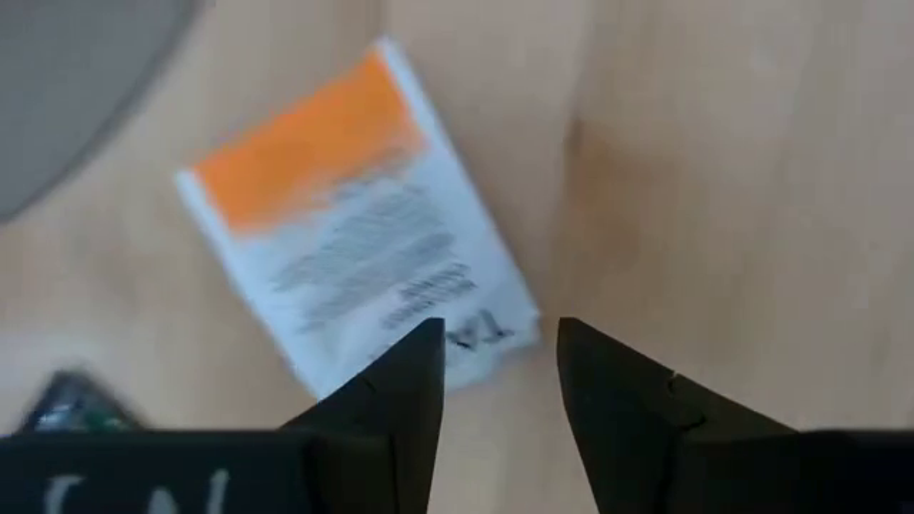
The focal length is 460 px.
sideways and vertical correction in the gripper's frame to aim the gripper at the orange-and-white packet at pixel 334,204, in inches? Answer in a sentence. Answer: The alignment correction needed for the orange-and-white packet at pixel 334,204 in gripper coordinates is 1.6 in left and 1.2 in up.
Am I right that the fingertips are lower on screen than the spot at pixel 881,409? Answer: No.
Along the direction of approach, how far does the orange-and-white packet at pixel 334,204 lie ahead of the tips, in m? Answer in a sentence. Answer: Projected onto the approach axis, the distance from the fingertips to the orange-and-white packet at pixel 334,204 comes to 0.015 m.
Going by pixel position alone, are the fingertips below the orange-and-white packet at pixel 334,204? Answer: Yes.
